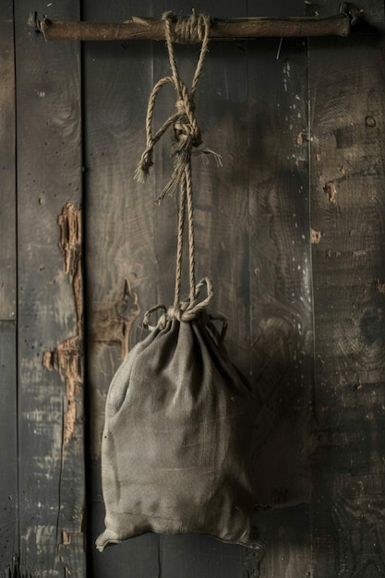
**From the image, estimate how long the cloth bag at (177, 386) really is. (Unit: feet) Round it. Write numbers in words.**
two feet

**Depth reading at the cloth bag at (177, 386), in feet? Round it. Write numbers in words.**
four feet

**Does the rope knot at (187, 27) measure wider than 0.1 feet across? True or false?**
true

